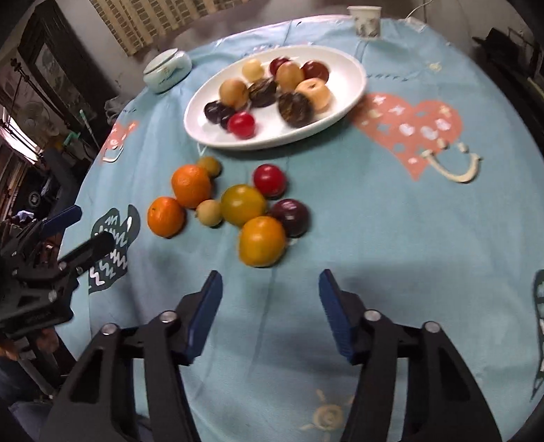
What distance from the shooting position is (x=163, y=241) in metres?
0.221

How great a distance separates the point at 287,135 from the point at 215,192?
0.326 ft

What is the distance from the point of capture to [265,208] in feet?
0.609

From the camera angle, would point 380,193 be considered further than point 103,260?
No

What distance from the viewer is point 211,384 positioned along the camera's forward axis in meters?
0.142

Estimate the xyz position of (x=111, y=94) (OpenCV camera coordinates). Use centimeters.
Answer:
(-119.6, -93.9, 105.4)

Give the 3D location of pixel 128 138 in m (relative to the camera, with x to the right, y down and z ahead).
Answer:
(-0.316, -0.182, 0.370)

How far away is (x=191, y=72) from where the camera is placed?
0.433m

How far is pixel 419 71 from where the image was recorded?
217 millimetres

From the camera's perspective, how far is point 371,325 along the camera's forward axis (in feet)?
0.222

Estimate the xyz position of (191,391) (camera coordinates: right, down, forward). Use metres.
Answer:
(-0.074, 0.157, 0.141)

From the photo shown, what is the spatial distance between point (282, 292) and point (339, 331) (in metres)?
0.092

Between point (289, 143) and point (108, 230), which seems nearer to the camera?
point (289, 143)

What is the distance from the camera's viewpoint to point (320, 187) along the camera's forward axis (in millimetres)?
195

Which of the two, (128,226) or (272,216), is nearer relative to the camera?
(272,216)

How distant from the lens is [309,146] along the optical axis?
0.216m

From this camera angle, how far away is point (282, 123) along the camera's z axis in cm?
23.6

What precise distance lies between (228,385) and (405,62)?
494mm

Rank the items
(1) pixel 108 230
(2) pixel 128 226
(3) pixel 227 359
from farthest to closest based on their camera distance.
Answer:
(1) pixel 108 230 > (2) pixel 128 226 > (3) pixel 227 359

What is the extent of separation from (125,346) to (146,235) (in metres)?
0.199

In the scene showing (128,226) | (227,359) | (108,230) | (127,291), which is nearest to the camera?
(227,359)

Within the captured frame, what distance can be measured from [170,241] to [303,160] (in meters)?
0.167

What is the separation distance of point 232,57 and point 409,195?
473 millimetres
